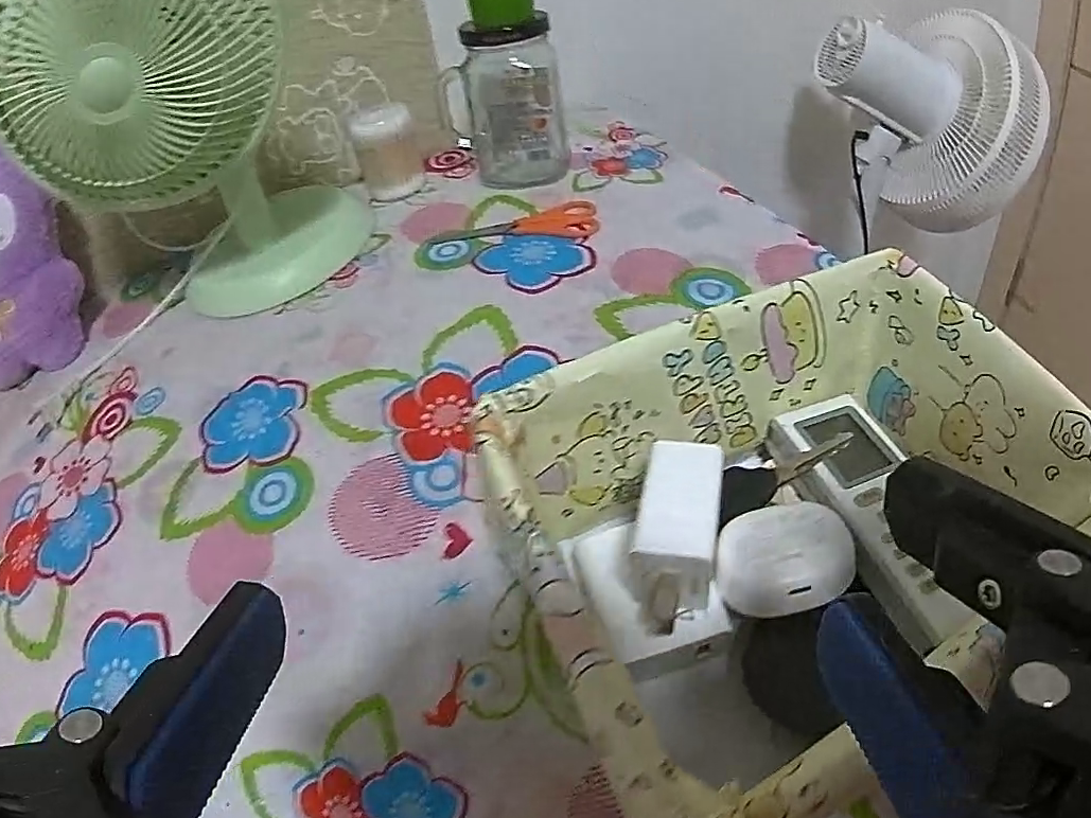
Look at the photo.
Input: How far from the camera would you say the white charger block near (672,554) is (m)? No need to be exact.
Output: Depth: 0.19 meters.
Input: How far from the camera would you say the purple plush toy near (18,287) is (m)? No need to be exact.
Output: Depth: 0.40 meters.
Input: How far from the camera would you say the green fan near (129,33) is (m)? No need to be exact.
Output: Depth: 0.26 meters.
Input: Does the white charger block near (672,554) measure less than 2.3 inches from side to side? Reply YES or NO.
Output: YES
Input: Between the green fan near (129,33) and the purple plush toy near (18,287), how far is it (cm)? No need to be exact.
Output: Approximately 27 centimeters.
